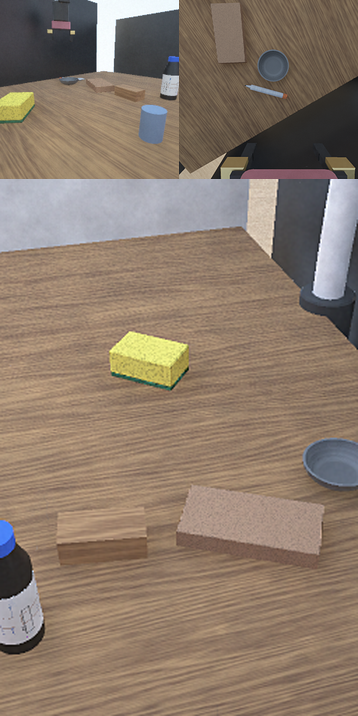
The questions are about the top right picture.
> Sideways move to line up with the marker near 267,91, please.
4.0 cm left.
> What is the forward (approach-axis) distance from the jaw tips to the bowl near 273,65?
17.1 cm.
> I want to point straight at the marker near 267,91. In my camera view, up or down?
Up.
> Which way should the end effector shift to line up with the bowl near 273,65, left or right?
Left.
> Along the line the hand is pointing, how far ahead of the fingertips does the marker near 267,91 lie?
16.5 cm.
